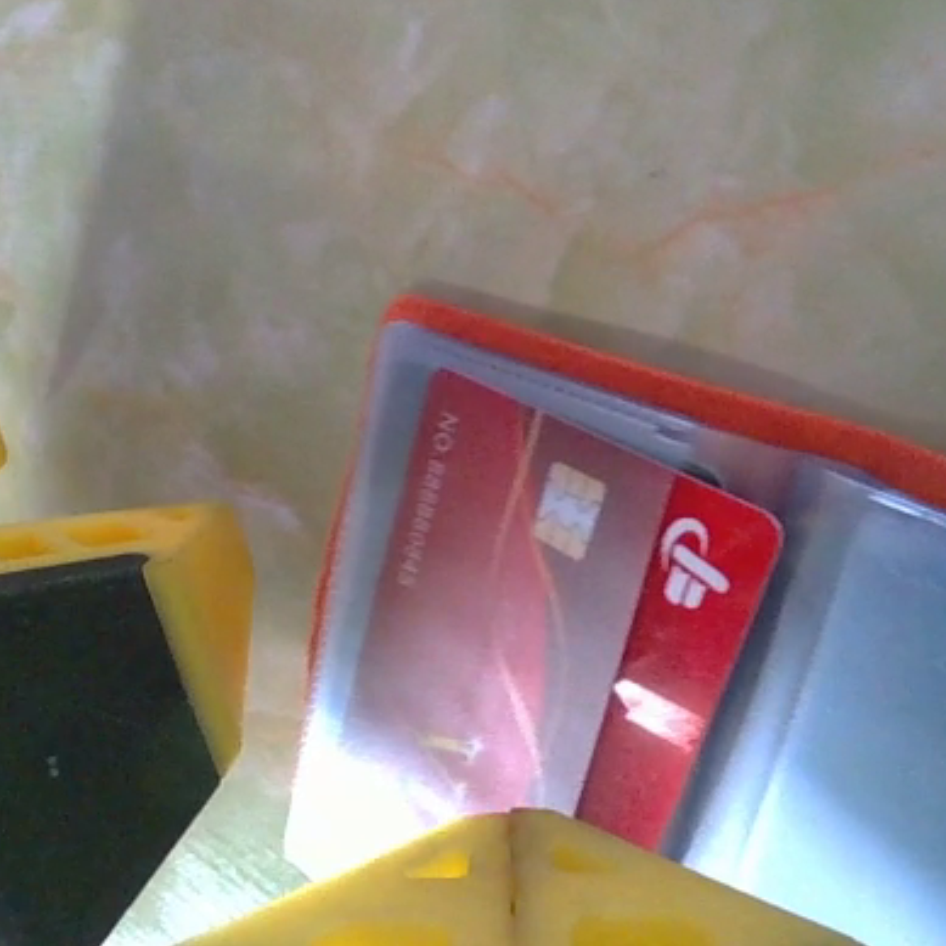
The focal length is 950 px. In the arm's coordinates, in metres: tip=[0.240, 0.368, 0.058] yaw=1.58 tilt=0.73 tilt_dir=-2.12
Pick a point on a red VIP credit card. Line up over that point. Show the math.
Red VIP credit card: pixel (521, 560)
Where the gripper would land: (680, 754)
Gap right in the picture ≈ -0.024 m
Gap up in the picture ≈ 0.023 m
Picture right, in the arm's axes = (cos(yaw), sin(yaw)) = (cos(1.58), sin(1.58)) = (-0.009, 1.000)
Picture up, in the arm's axes = (-sin(yaw), cos(yaw)) = (-1.000, -0.009)
Move = gap right * picture right + gap up * picture up = -0.024 * (-0.009, 1.000) + 0.023 * (-1.000, -0.009) = (-0.023, -0.024) m
Target = tip + move = (0.240, 0.368) + (-0.023, -0.024) = (0.217, 0.344) m
Distance to move = sqrt((-0.023)^2 + (-0.024)^2) = 0.033 m
Lined up before moving (within 0.02 m)? 0.033 >= 0.02, so no
